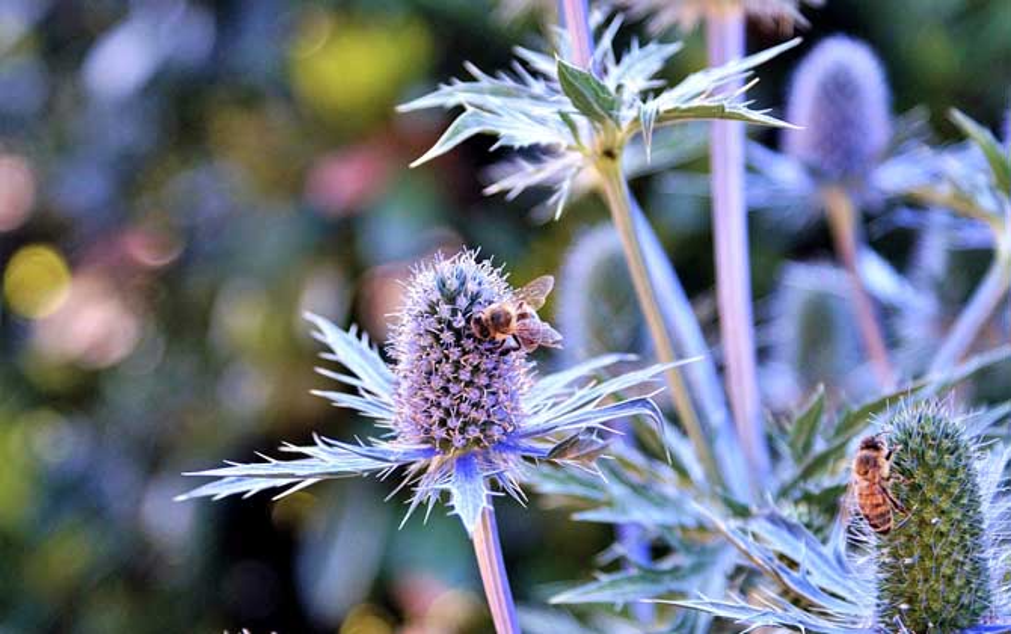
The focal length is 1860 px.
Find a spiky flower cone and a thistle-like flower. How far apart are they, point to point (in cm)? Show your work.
Spiky flower cone: pixel (454, 360), depth ≈ 27.8 cm
Thistle-like flower: pixel (444, 400), depth ≈ 27.4 cm
Difference in the image plane ≈ 0.6 cm
Depth difference = 27.8 − 27.4 = 0.4 cm
Total distance = √(difference in the image plane² + depth difference²) = √(0.6² + 0.4²) = 0.7 cm
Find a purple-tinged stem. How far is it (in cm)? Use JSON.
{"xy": [734, 251], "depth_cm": 33.3}
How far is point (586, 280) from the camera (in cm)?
41.5
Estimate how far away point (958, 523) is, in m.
0.266
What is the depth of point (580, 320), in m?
0.409
